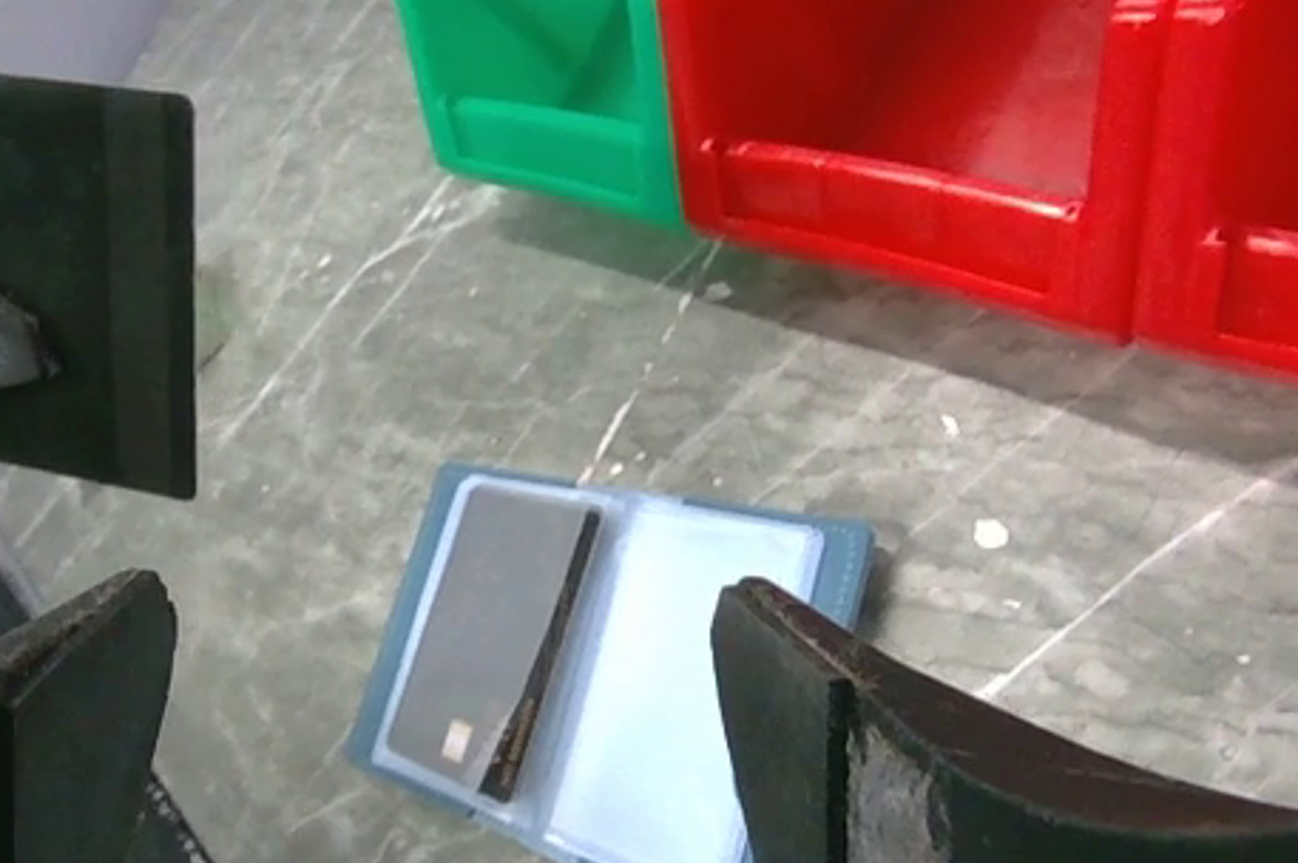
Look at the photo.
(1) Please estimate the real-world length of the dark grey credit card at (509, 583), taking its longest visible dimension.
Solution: 0.087 meters
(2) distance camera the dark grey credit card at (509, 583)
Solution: 0.333 meters
